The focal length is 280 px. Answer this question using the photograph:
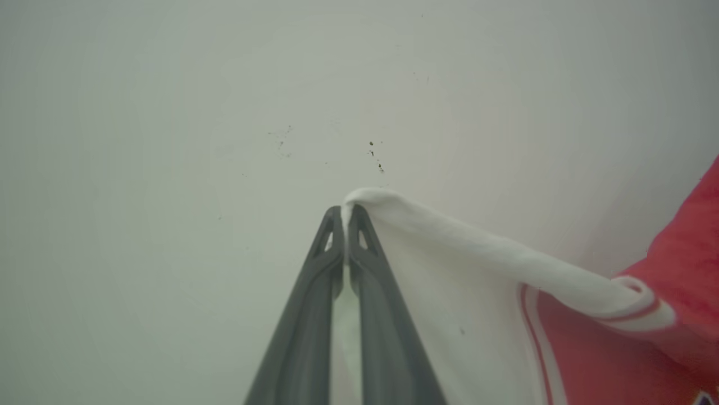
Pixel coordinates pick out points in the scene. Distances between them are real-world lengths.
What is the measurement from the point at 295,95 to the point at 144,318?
0.892 ft

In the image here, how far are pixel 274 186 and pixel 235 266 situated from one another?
83 mm

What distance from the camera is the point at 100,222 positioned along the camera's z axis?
26.4 centimetres

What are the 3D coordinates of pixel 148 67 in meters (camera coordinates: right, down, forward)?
(-0.230, -0.135, 0.288)

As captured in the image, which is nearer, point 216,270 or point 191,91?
point 216,270

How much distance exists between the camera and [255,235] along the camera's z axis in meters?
0.256

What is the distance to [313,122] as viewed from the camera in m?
0.289

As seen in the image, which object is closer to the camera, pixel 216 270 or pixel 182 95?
pixel 216 270

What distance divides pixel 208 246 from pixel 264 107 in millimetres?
153

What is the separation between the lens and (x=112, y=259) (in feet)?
0.859

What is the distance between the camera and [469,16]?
0.310 m

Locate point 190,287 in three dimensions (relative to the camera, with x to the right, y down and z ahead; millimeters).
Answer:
(-162, 91, 257)

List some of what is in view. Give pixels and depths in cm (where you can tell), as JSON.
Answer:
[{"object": "pale off-white wall", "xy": [169, 113], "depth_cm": 28.9}, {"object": "red jersey-style T-shirt", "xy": [460, 293]}]

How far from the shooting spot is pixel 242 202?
267mm

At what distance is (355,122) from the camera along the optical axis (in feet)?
0.926

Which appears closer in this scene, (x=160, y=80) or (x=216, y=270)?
(x=216, y=270)

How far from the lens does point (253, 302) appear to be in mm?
243

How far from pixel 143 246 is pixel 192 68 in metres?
0.195
